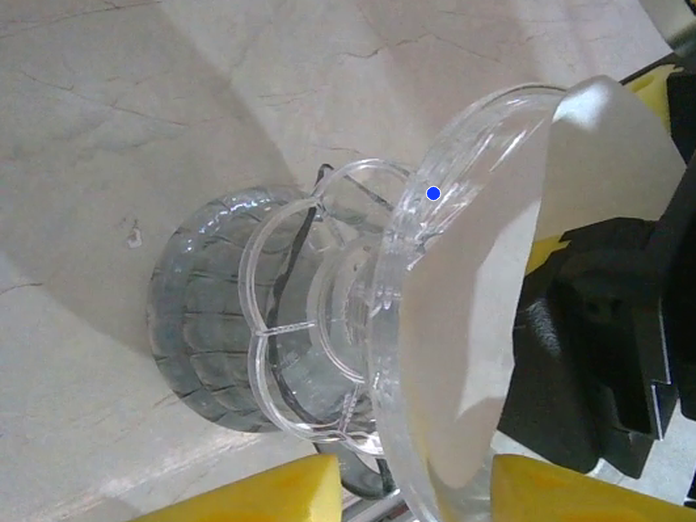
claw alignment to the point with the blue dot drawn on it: right 0.3 centimeters / up 4.7 centimeters
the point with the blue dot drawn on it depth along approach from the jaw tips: 2.0 centimeters
